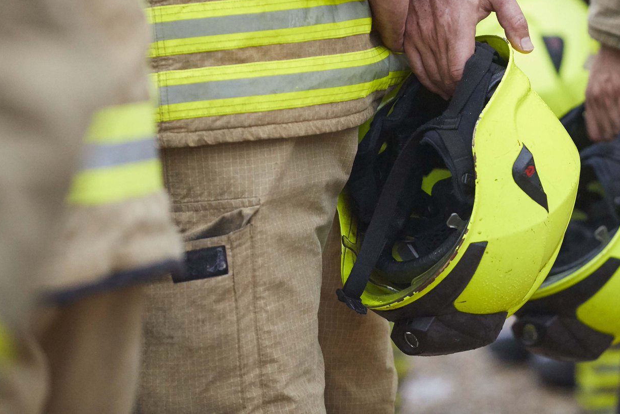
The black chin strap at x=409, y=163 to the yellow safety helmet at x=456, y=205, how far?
0.06 metres

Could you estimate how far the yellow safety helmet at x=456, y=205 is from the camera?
1.49 metres

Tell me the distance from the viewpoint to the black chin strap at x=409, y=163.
1.47 metres

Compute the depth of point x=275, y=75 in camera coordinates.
1.37 metres

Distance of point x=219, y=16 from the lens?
1.35 metres

